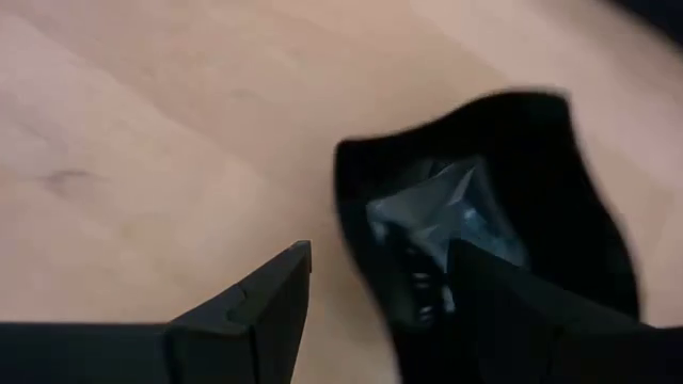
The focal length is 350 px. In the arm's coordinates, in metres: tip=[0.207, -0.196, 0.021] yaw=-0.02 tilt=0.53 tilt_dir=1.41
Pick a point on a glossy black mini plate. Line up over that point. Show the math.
Glossy black mini plate: at (501, 181)
Spot straight below the gripper: (376, 253)
Offset right in the picture ≈ 0.043 m
Offset up in the picture ≈ 0.024 m
Picture right, in the arm's axes = (cos(yaw), sin(yaw)) = (cos(-0.02), sin(-0.02)) = (1.000, -0.020)
Picture up, in the arm's axes = (-sin(yaw), cos(yaw)) = (0.020, 1.000)
Move = offset right * picture right + offset up * picture up = 0.043 * (1.000, -0.020) + 0.024 * (0.020, 1.000) = (0.043, 0.023) m
New position = tip + move = (0.207, -0.196) + (0.043, 0.023) = (0.250, -0.173) m
Distance to move = sqrt(0.043^2 + 0.023^2) = 0.049 m
Lined up to begin with (within 0.02 m)? 0.049 >= 0.02, so no
